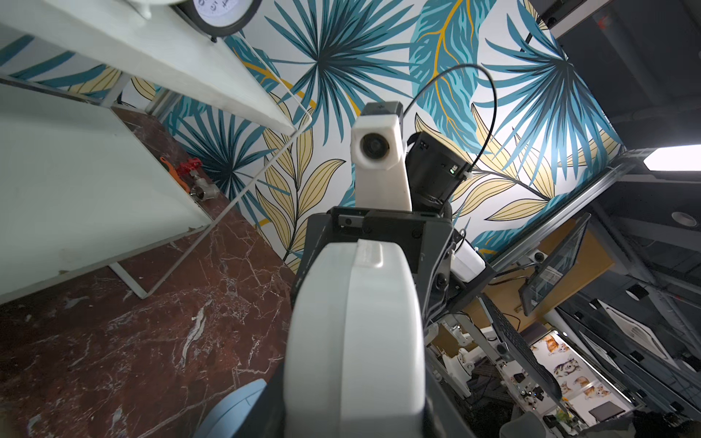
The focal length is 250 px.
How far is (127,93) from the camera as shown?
0.65 metres

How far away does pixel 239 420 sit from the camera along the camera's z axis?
2.40 inches

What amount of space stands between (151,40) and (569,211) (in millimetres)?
926

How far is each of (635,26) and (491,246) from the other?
6.937ft

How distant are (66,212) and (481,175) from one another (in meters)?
0.81

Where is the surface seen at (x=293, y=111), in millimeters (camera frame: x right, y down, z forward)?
(-167, -296, 728)

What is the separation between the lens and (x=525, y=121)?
67.7cm

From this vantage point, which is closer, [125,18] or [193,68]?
[125,18]

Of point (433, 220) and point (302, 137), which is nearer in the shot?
point (433, 220)

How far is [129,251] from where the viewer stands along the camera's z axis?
0.751ft

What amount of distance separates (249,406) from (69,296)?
0.41 metres

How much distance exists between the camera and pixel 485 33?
64.4 centimetres

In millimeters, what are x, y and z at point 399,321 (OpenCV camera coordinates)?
(14, 28, 71)

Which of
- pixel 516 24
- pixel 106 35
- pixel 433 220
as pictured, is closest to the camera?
pixel 106 35

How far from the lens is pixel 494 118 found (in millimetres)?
557

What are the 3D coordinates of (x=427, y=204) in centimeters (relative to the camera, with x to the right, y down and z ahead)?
(8.3, -1.3, 26.2)

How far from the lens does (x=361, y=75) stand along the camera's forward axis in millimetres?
691

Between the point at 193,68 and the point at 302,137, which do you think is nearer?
the point at 193,68

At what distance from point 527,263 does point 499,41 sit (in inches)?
22.98

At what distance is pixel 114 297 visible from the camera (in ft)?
1.12

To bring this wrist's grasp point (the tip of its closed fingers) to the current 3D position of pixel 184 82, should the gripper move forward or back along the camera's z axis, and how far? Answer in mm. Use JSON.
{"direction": "forward", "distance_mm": 33}

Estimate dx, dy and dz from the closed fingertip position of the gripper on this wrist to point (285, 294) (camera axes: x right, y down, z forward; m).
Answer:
(-0.174, 0.143, 0.567)

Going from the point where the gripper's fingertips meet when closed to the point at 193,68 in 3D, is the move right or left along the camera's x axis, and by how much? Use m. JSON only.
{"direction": "left", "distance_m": 0.091}

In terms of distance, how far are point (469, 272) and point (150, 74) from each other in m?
0.54

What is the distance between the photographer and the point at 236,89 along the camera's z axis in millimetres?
194

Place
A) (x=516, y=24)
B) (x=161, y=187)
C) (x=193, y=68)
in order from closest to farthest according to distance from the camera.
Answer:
(x=193, y=68) → (x=161, y=187) → (x=516, y=24)

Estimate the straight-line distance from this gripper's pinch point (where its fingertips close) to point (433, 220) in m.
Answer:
0.12
